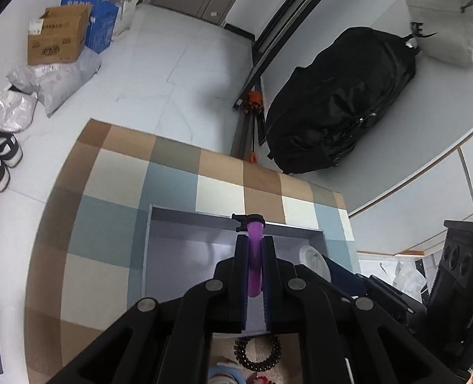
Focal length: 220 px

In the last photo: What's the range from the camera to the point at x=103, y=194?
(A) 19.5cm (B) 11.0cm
(A)
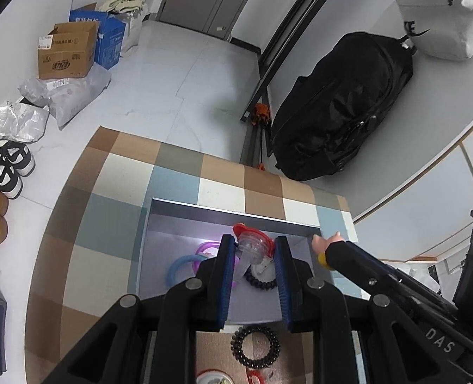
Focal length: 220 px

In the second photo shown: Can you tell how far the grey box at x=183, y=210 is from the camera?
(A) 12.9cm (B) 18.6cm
(B)
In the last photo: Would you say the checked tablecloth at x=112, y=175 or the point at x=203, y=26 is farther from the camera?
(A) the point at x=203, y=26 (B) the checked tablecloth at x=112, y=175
(A)
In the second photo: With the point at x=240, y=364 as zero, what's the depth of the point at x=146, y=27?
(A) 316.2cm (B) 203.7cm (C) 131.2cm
(C)
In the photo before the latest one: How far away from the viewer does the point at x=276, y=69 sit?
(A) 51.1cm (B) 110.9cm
(B)
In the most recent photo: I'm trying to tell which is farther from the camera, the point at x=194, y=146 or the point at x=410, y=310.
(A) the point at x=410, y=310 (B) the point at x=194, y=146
(B)
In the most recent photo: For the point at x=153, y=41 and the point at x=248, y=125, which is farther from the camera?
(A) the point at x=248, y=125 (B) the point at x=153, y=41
(B)
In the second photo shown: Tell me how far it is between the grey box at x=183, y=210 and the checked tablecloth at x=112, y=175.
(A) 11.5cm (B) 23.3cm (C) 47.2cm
(A)
